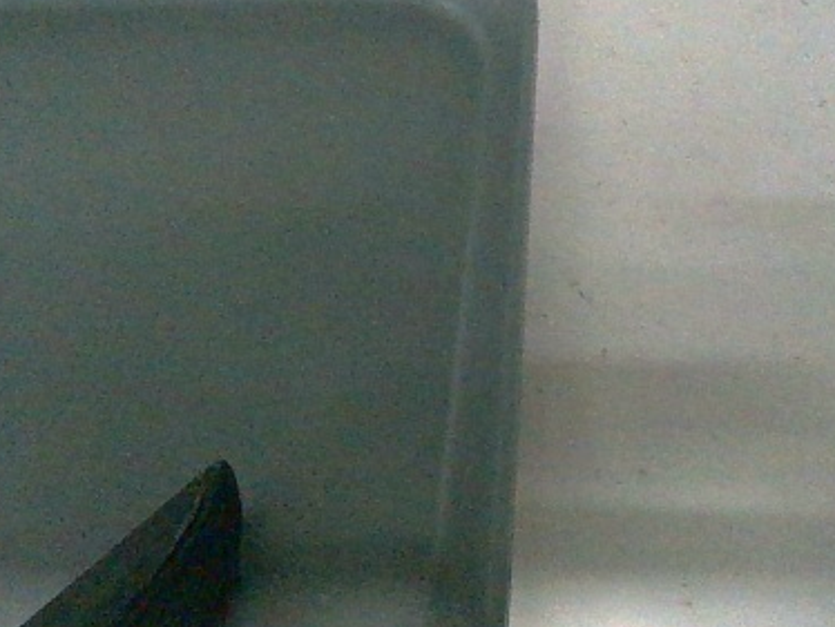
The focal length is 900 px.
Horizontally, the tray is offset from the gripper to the left.
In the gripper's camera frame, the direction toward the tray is up.
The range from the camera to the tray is 137mm.
